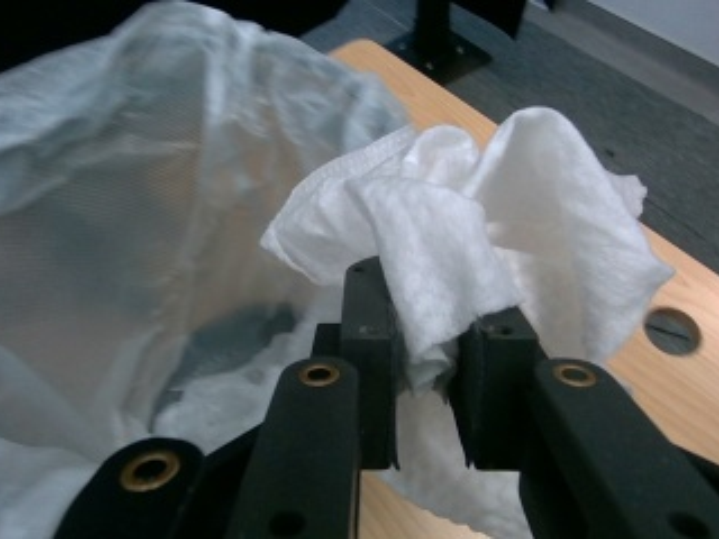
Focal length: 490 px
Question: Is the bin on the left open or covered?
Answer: The bin is open at the top.

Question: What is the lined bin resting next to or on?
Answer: The bin is on or right beside a light wooden surface.

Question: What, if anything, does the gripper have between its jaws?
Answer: It is holding a crumpled white tissue or soft cloth.

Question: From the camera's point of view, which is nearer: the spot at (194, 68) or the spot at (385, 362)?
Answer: the spot at (385, 362)

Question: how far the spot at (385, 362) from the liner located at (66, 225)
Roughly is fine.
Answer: approx. 29 cm

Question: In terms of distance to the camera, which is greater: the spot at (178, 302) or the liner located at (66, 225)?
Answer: the spot at (178, 302)

